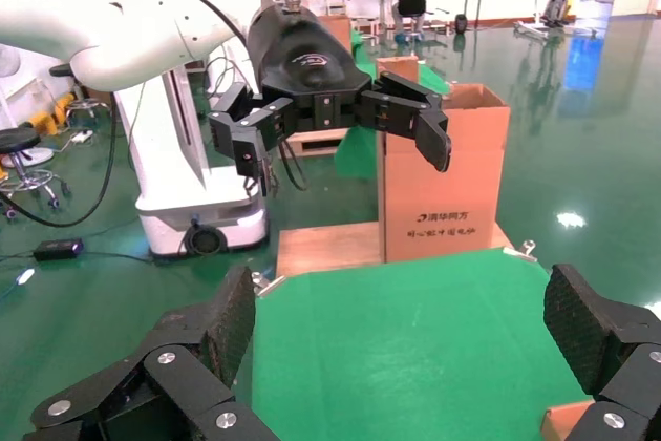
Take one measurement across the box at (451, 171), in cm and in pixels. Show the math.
Real size ≈ 42.3 cm
Edge pixels: (377, 175), (501, 170)
Size in pixels = √((501 − 377)² + (175 − 170)²) = 124 px
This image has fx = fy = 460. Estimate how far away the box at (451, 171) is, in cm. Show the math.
Distance from the camera = focal length × real size ÷ size in pixels = 460 × 42.3 ÷ 124 = 156.9 cm
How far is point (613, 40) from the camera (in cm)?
513.2
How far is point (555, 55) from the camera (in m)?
4.704
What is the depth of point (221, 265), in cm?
219.1
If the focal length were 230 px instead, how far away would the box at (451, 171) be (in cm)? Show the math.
Distance from the camera = focal length × real size ÷ size in pixels = 230 × 42.3 ÷ 124 = 78.5 cm
